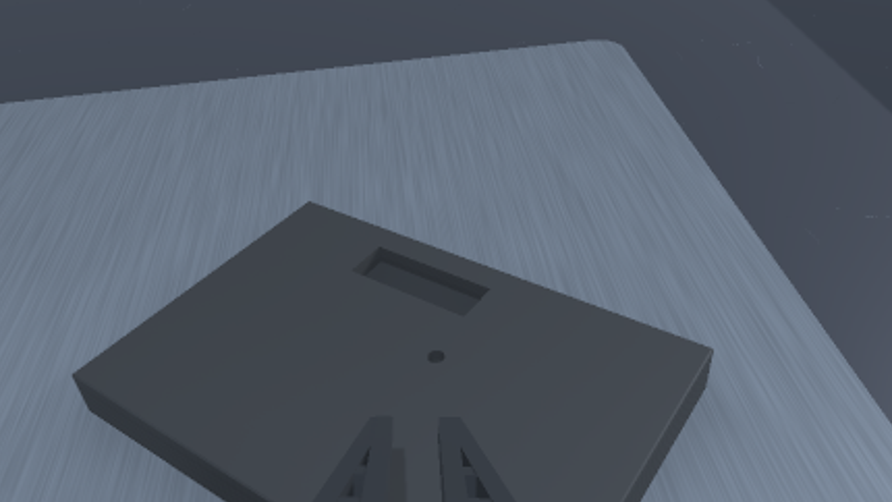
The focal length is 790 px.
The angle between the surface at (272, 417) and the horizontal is 0 deg.
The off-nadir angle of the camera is 53 deg.
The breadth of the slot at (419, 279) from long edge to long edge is 0.014 m.
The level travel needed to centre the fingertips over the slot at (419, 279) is 0.085 m.
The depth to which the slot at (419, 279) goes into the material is 0.006 m.
